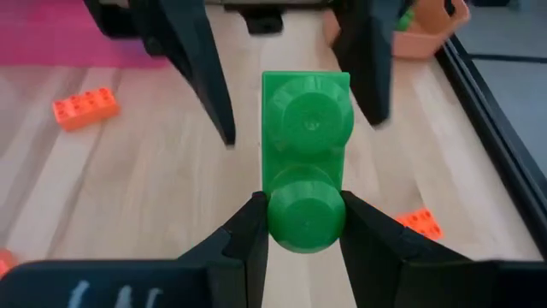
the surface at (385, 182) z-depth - 0.32 m
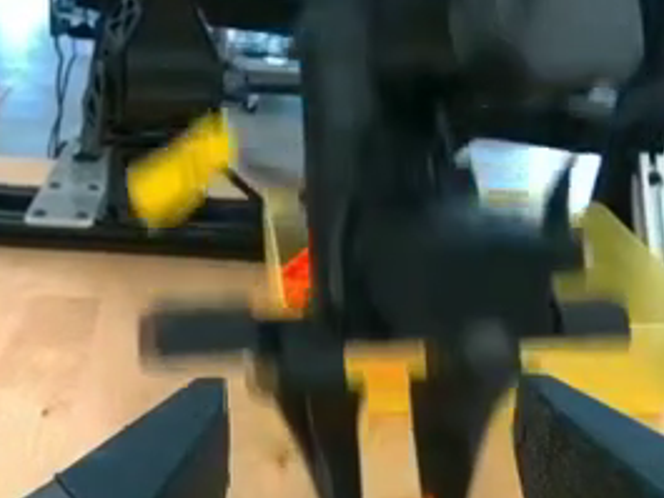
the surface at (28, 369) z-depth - 0.46 m
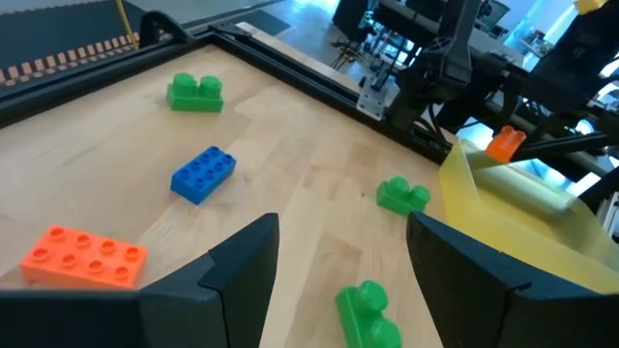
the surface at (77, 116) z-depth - 0.31 m
